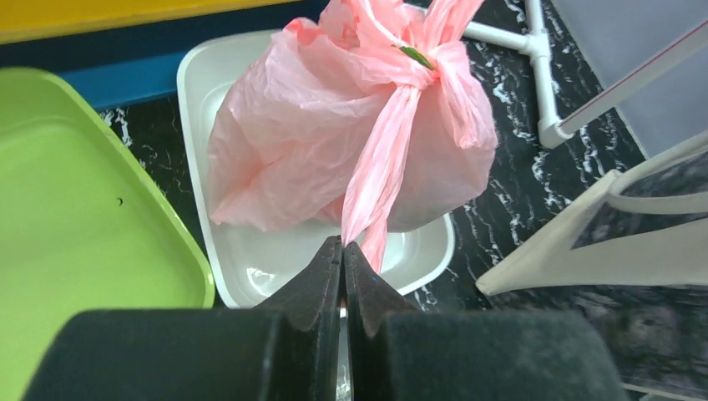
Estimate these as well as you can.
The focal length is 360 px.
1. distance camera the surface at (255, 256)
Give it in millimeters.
Approximately 446mm.
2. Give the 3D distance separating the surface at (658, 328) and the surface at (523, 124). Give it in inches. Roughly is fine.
~15in
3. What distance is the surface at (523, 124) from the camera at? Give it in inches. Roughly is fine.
Depth: 24in.
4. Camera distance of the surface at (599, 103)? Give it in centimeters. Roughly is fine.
It's about 50cm away.
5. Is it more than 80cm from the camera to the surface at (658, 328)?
No.
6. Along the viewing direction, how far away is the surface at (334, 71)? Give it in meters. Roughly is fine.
Estimated at 0.19m.
